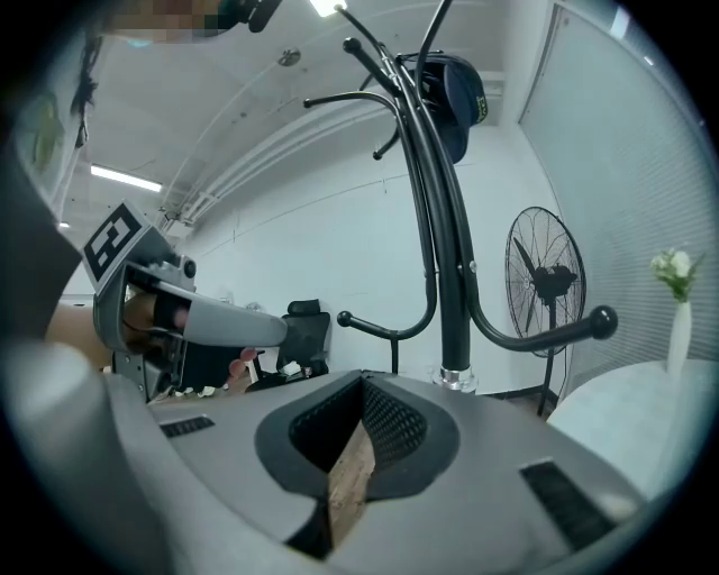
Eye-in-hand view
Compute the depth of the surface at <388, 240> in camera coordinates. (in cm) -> Approximately 152.7 cm.
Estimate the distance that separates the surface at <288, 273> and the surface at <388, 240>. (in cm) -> Approximately 120.7 cm.
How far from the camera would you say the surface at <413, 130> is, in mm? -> Approximately 174 mm.
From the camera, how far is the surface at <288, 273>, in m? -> Approximately 1.911 m.
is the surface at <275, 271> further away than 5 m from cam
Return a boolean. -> False
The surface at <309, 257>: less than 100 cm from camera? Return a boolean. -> False
